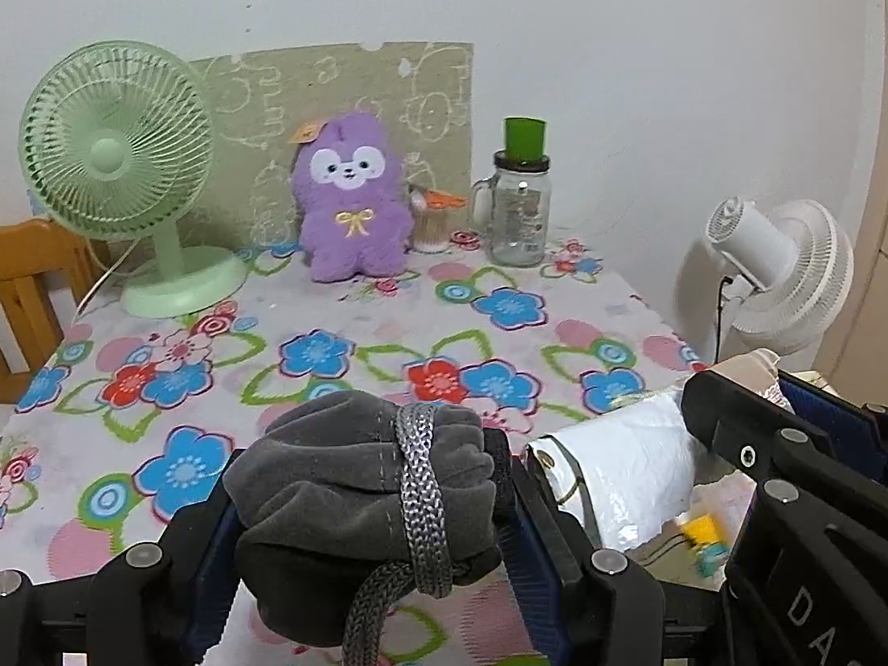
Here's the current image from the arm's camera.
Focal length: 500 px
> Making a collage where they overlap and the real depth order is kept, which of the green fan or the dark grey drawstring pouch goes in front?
the dark grey drawstring pouch
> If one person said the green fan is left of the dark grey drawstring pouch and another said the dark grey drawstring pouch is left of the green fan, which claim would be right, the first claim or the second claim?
the first claim
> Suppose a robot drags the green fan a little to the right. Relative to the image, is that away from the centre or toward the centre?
toward the centre
